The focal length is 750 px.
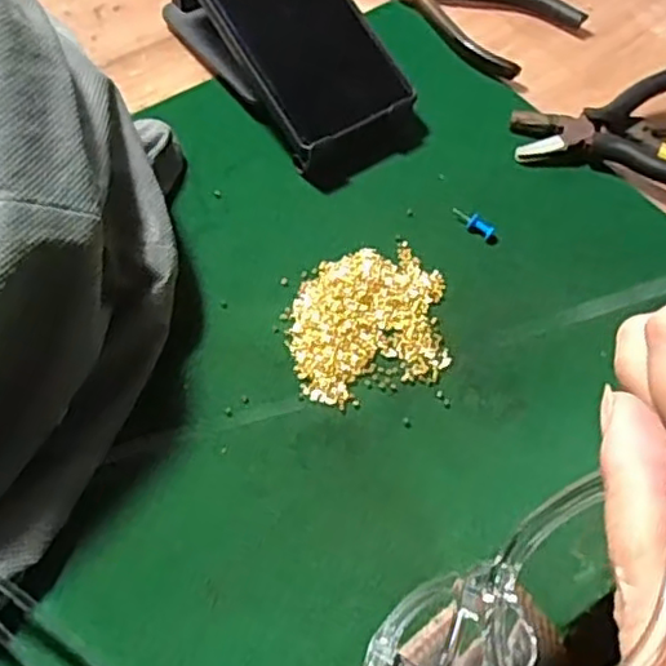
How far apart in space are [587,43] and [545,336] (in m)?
0.219

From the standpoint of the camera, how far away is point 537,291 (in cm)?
36.3

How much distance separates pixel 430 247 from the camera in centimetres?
36.7

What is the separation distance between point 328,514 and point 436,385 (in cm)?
7.4

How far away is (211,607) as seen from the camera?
0.911 ft

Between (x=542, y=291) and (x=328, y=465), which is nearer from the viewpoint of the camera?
(x=328, y=465)

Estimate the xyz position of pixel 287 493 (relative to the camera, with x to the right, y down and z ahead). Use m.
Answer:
(-0.018, 0.063, 0.301)

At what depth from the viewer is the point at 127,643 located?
0.879 feet

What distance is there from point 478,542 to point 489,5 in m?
0.328

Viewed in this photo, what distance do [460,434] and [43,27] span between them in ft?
0.759

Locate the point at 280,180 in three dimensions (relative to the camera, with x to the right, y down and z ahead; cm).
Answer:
(-2.7, -7.8, 37.9)

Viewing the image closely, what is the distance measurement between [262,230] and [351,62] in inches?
4.00

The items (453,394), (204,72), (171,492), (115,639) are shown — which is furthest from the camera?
(204,72)

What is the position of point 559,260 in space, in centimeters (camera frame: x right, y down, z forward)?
(11.1, -3.6, 37.5)

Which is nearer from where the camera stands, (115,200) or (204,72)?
(115,200)

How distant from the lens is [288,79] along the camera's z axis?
1.200ft

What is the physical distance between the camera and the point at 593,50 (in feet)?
1.498

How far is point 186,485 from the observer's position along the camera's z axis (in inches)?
11.76

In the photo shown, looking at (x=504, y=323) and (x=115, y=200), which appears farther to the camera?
(x=504, y=323)

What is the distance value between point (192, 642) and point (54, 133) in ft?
0.600

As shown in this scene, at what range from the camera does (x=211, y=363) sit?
32.5cm

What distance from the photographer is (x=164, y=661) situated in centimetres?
26.7

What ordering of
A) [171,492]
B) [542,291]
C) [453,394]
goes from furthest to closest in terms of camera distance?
[542,291] > [453,394] > [171,492]
